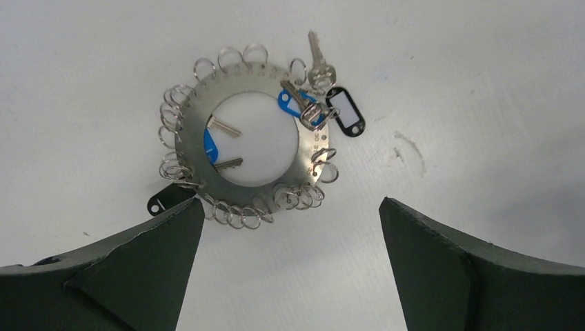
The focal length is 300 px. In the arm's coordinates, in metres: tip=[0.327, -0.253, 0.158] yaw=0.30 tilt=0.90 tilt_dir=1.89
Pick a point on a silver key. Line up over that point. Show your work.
Silver key: at (214, 124)
Spot straight below the gripper: (298, 192)
Offset right in the image ≈ -0.079 m
Offset up in the image ≈ 0.062 m
Image right, in the arm's axes = (cos(yaw), sin(yaw)) = (cos(0.30), sin(0.30)) = (0.955, 0.296)
Image up, in the arm's axes = (-sin(yaw), cos(yaw)) = (-0.296, 0.955)
Move = offset right · image right + offset up · image up = -0.079 · (0.955, 0.296) + 0.062 · (-0.296, 0.955) = (-0.094, 0.036) m
Target = tip + move = (0.327, -0.253) + (-0.094, 0.036) = (0.233, -0.217) m
Distance to move = √((-0.094)² + 0.036²) = 0.101 m
Lined up before moving (within 0.02 m)? 0.101 ≥ 0.02, so no
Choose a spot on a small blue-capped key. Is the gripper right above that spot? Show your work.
Small blue-capped key: at (212, 153)
Spot straight below the gripper: (298, 192)
Offset right in the image ≈ -0.081 m
Offset up in the image ≈ 0.036 m
Image right, in the arm's axes = (cos(yaw), sin(yaw)) = (cos(0.30), sin(0.30)) = (0.955, 0.296)
Image up, in the arm's axes = (-sin(yaw), cos(yaw)) = (-0.296, 0.955)
Move = offset right · image right + offset up · image up = -0.081 · (0.955, 0.296) + 0.036 · (-0.296, 0.955) = (-0.088, 0.010) m
Target = tip + move = (0.327, -0.253) + (-0.088, 0.010) = (0.239, -0.243) m
Distance to move = √((-0.088)² + 0.010²) = 0.089 m
Lined up (within 0.02 m)? 0.089 ≥ 0.02, so no
